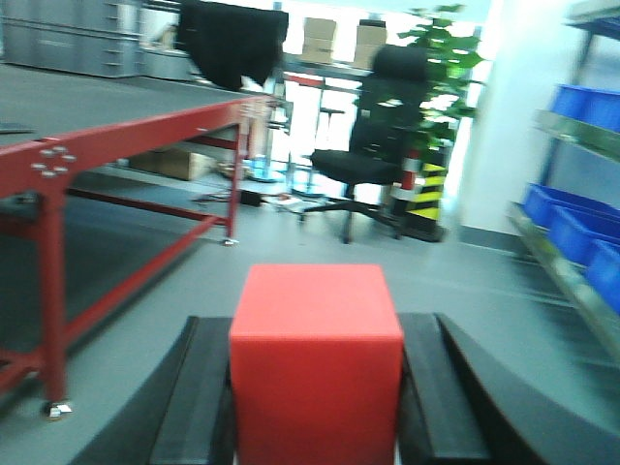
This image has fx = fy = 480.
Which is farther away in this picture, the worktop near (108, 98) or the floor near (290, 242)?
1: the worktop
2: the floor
2
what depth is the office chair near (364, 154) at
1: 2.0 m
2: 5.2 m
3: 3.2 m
3
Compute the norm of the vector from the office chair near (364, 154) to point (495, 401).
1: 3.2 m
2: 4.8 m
1
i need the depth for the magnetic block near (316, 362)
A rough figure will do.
0.1 m.
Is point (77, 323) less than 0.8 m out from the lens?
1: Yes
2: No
2
